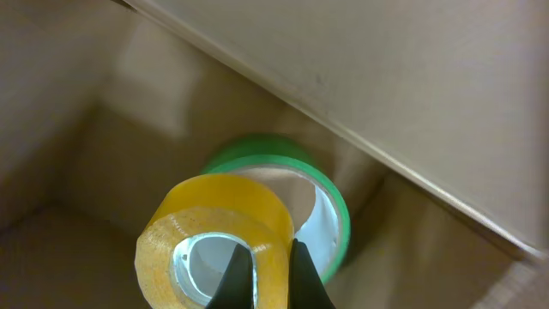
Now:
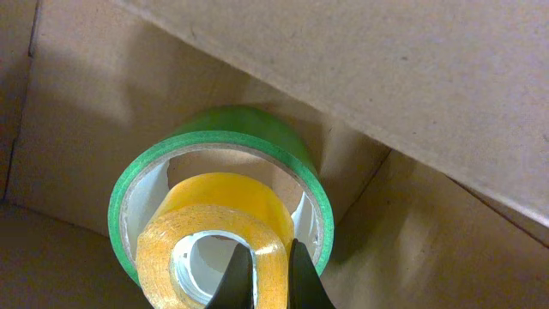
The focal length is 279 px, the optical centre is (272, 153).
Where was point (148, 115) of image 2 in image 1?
[197, 135]
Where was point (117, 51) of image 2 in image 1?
[180, 83]
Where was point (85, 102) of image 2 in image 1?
[145, 120]
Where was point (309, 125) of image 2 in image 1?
[326, 153]
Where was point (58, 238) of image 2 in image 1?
[102, 235]
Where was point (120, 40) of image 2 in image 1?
[184, 74]
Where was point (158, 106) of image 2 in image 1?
[206, 129]
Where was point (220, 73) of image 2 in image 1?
[261, 107]
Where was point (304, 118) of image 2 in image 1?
[322, 147]
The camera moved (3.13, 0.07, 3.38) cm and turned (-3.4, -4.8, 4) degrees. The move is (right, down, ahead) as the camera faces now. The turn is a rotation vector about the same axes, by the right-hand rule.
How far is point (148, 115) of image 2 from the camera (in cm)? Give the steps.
Match in image 1: (197, 135)
Lens distortion: small
With the camera's turn undone = (197, 135) rotated by (3.4, 4.8, -4) degrees = (220, 123)
Disparity in x = 220 - 148 = 72 px
Pixels from centre = 220 - 272 = -52 px
Depth = (focal length * move right - pixels from centre * move ahead) / disparity = (279 * 3.13 - (-52) * 3.38) / 72 = (873.27 - (-175.76)) / 72 = 1049.03 / 72 = 14.6 cm
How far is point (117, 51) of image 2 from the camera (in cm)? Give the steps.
Match in image 1: (180, 83)
Lens distortion: small
With the camera's turn undone = (180, 83) rotated by (3.4, 4.8, -4) degrees = (199, 73)
Disparity in x = 199 - 117 = 82 px
Pixels from centre = 199 - 272 = -73 px
Depth = (focal length * move right - pixels from centre * move ahead) / disparity = (279 * 3.13 - (-73) * 3.38) / 82 = (873.27 - (-246.74)) / 82 = 1120.01 / 82 = 13.7 cm
